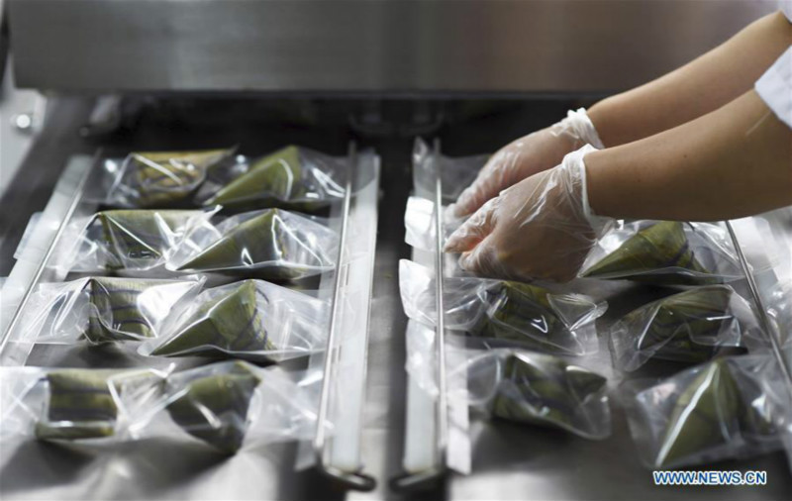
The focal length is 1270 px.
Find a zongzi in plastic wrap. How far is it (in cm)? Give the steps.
Location: (504, 311)
Edge pixels: (401, 289), (595, 331)
Size in pixels = sqrt((595 - 401)**2 + (331 - 289)**2) = 198 px
True size ~ 17.7 cm
Distance from the camera = focal length * true size / size in pixels = 1270 * 17.7 / 198 = 113.5 cm
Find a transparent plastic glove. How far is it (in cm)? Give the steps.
Location: (534, 228)
Edge pixels: (460, 265), (587, 198)
Size in pixels = sqrt((587 - 460)**2 + (265 - 198)**2) = 144 px
True size ~ 13.2 cm
Distance from the camera = focal length * true size / size in pixels = 1270 * 13.2 / 144 = 116.4 cm
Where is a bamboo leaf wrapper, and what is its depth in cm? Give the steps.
Location: (654, 258)
Edge pixels: (585, 270), (711, 271)
Size in pixels = sqrt((711 - 585)**2 + (271 - 270)**2) = 126 px
True size ~ 11.7 cm
Distance from the camera = focal length * true size / size in pixels = 1270 * 11.7 / 126 = 117.9 cm
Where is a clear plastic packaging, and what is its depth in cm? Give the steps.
Location: (519, 385)
Edge pixels: (408, 353), (610, 413)
Size in pixels = sqrt((610 - 408)**2 + (413 - 353)**2) = 211 px
True size ~ 17.5 cm
Distance from the camera = focal length * true size / size in pixels = 1270 * 17.5 / 211 = 105.3 cm
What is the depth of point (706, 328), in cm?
111.2
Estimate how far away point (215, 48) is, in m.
1.366
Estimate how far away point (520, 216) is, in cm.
117.1
